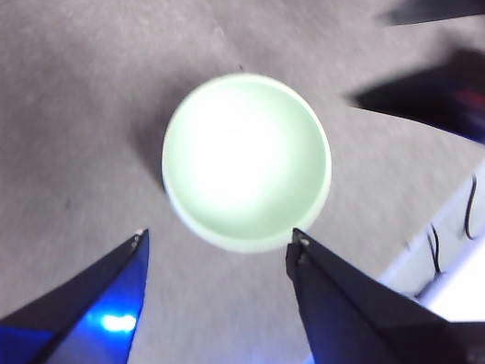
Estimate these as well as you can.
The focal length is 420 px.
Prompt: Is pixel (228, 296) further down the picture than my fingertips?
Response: Yes

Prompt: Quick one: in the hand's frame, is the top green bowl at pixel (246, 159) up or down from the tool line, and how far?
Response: Down 7.4 centimetres

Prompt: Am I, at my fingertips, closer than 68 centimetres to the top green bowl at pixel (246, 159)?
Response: Yes

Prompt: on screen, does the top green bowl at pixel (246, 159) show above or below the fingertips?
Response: Above

